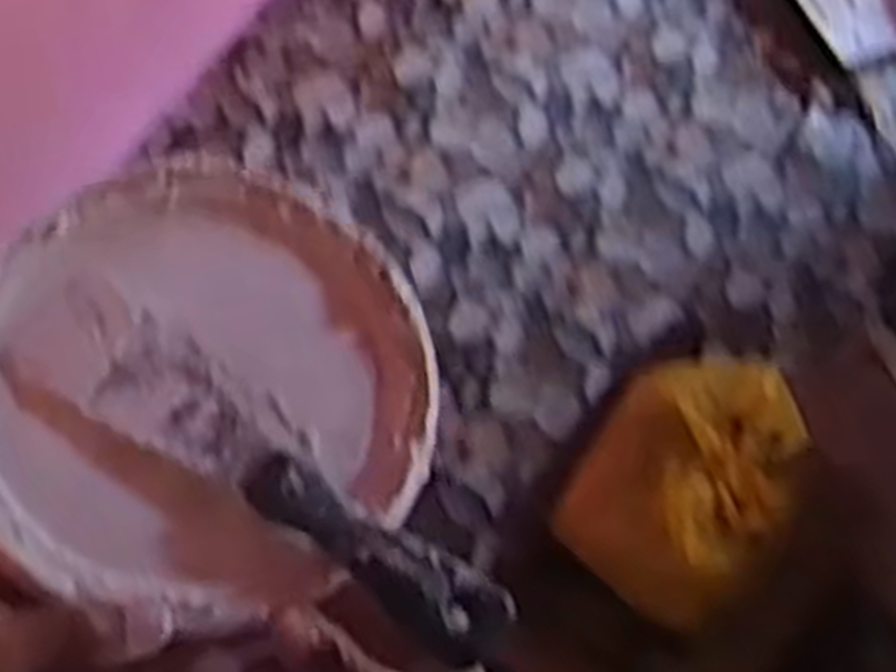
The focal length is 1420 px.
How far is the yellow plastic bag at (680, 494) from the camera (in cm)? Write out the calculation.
Opposite edges: (769, 361), (621, 598)
True span ~ 34.0 cm
Span in pixels = sqrt((769 - 621)**2 + (598 - 361)**2) = 279 px
Distance = focal length * true span / span in pixels = 1420 * 34.0 / 279 = 173.0 cm
